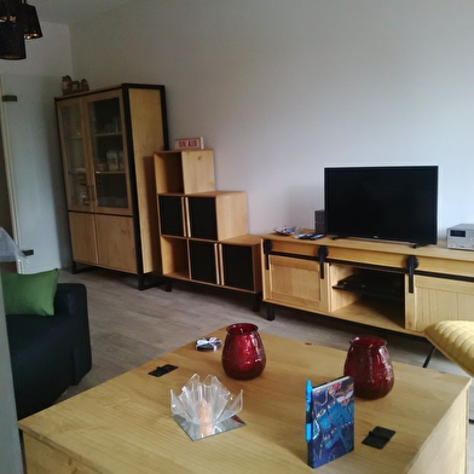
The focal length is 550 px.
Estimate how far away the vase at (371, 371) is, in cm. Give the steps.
Opposite edges: (367, 335), (367, 400)
True size ≈ 17.6 cm
Size in pixels = 400 − 335 = 65 px
Depth = focal length × true size / size in pixels = 550 × 17.6 / 65 = 148.9 cm
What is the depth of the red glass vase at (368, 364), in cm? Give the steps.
Opposite edges: (367, 335), (367, 400)
True size ≈ 19.3 cm
Size in pixels = 400 − 335 = 65 px
Depth = focal length × true size / size in pixels = 550 × 19.3 / 65 = 163.3 cm
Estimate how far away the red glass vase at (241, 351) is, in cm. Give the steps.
Opposite edges: (243, 322), (243, 380)
True size ≈ 17.4 cm
Size in pixels = 380 − 322 = 58 px
Depth = focal length × true size / size in pixels = 550 × 17.4 / 58 = 165.0 cm
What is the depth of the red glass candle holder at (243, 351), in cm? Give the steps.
Opposite edges: (243, 322), (243, 380)
True size ≈ 17.4 cm
Size in pixels = 380 − 322 = 58 px
Depth = focal length × true size / size in pixels = 550 × 17.4 / 58 = 165.0 cm
